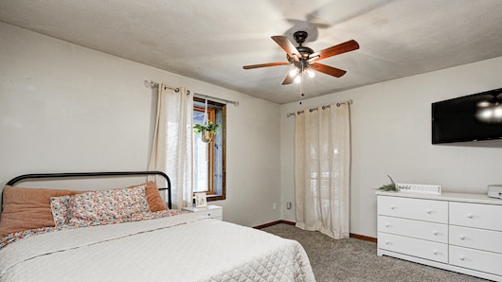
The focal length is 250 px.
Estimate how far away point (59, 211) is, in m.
2.199
